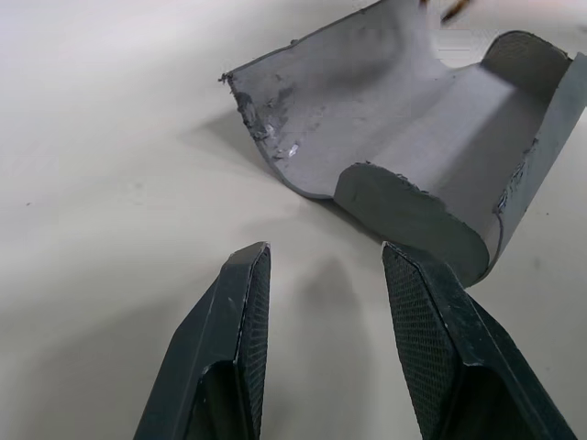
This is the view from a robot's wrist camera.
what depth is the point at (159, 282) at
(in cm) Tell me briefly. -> The point at (159, 282) sits 11.2 cm from the camera.
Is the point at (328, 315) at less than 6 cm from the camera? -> Nope.
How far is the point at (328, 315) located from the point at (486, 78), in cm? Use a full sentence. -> The estimated distance from the point at (486, 78) to the point at (328, 315) is 18.0 cm.
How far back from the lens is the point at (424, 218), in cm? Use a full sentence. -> In camera coordinates, the point at (424, 218) has a depth of 11.3 cm.
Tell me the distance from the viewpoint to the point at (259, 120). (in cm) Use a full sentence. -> The point at (259, 120) appears at a camera distance of 15.1 cm.
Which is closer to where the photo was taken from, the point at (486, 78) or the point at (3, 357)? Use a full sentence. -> The point at (486, 78) and the point at (3, 357) differ in depth, and the closer of them is the point at (3, 357).
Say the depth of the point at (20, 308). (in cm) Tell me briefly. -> The point at (20, 308) sits 10.5 cm from the camera.
